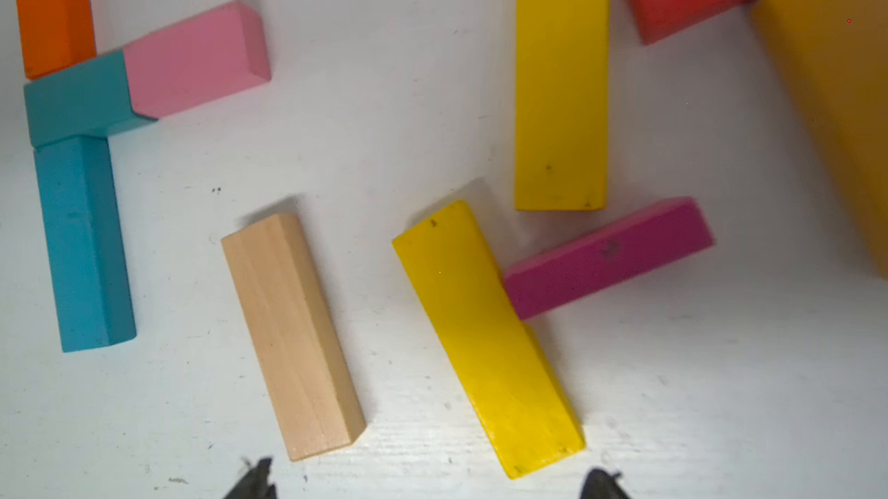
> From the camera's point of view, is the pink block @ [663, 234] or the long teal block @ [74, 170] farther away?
long teal block
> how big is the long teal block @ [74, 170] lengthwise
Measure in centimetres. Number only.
8.8
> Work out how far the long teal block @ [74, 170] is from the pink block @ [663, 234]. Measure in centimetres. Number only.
23.7
